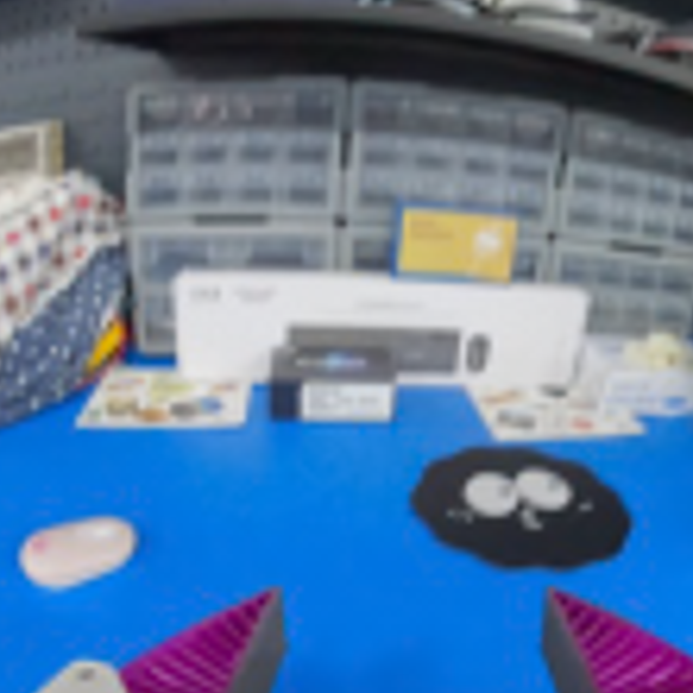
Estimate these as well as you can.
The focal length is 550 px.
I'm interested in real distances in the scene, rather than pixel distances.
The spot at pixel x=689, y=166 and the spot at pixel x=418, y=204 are 425 millimeters apart.
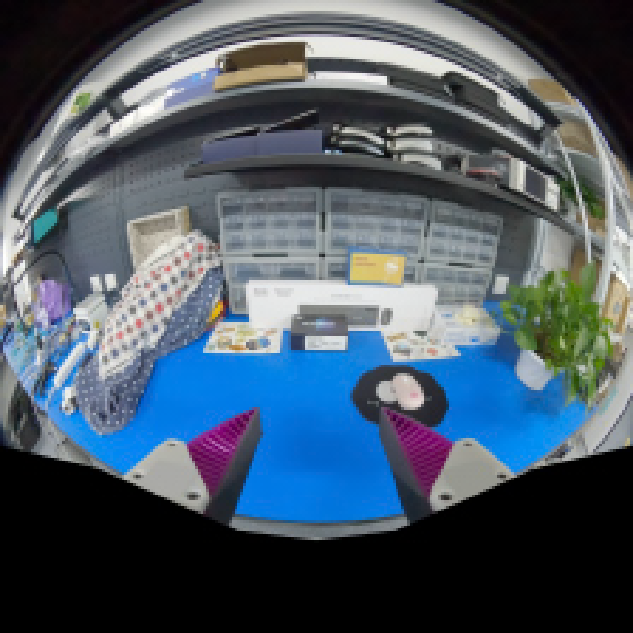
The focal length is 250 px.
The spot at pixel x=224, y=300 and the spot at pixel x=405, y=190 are 696 millimeters apart.
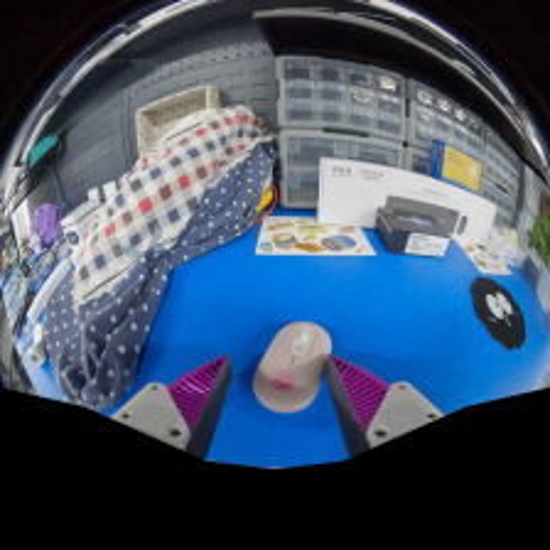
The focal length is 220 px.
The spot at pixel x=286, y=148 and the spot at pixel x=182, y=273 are 327 millimeters apart.
